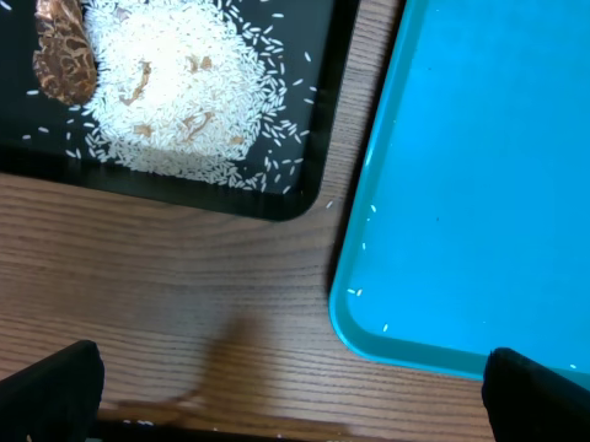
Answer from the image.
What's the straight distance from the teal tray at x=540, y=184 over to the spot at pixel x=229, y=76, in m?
0.229 m
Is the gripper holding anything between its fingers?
No, it's empty.
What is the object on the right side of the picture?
A blue tray
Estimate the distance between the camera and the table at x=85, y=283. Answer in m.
0.290 m
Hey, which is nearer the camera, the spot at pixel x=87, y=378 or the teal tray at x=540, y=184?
The spot at pixel x=87, y=378
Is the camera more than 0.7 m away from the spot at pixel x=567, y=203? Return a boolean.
False
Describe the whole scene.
Two trays, one black and one blue, sit on a brown wood-grain surface. The black tray holds a pile of white rice-like grains with some brown bits and a patterned brown object, while the blue one is nearly empty with a few stray grains. Dark gripper fingers show at the bottom corners.
